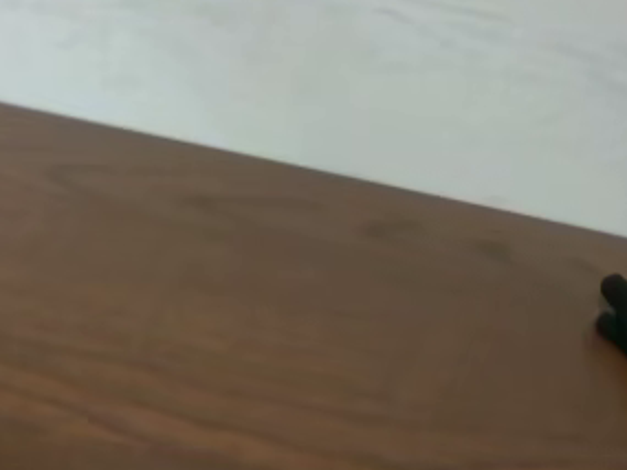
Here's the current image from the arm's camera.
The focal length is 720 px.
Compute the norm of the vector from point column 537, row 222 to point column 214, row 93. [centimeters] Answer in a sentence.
The 3D distance between point column 537, row 222 and point column 214, row 93 comes to 29.2 cm.
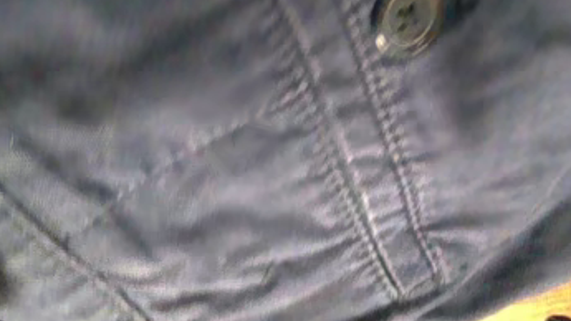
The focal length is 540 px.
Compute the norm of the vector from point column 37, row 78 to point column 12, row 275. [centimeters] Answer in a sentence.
The 3D distance between point column 37, row 78 and point column 12, row 275 comes to 4.1 cm.
